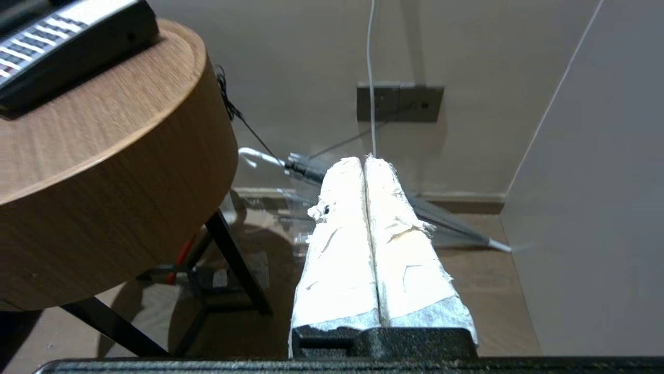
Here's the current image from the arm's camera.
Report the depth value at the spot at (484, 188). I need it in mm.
Its depth is about 928 millimetres.

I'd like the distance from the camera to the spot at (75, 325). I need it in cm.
Estimated at 81.2 centimetres.

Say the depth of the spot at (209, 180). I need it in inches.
Looks like 16.4 inches.

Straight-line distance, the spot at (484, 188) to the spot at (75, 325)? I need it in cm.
That's roughly 111.7 centimetres.

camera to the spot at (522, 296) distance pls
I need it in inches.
I'd say 31.8 inches.

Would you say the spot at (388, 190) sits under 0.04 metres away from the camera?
nope

